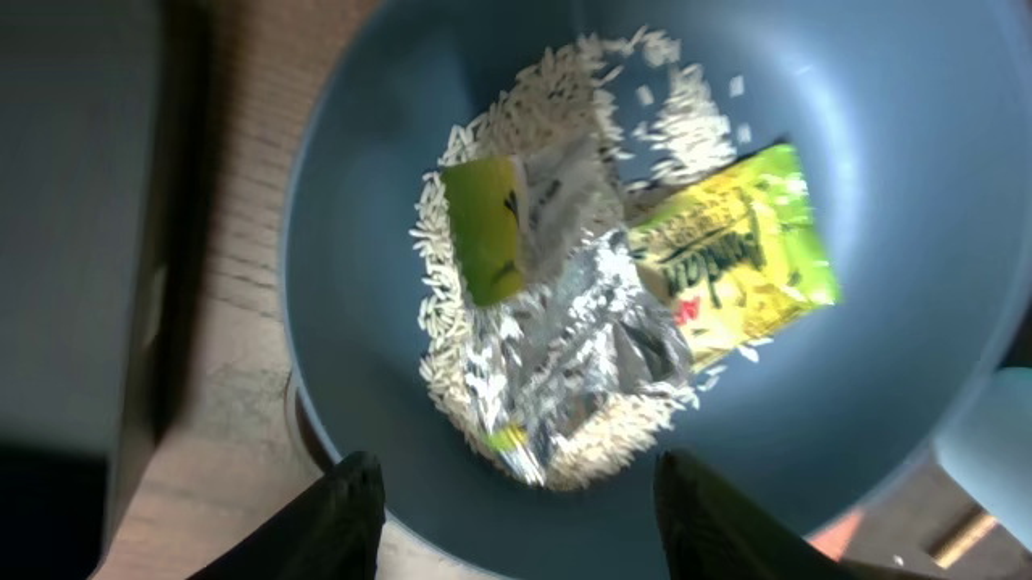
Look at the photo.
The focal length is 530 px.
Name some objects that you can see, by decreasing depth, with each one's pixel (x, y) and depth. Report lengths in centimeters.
light blue cup: [987, 450], 20.6 cm
yellow snack packet: [736, 255], 15.7 cm
white rice: [563, 94], 15.4 cm
blue bowl: [910, 123], 14.9 cm
black plastic box: [102, 102], 14.2 cm

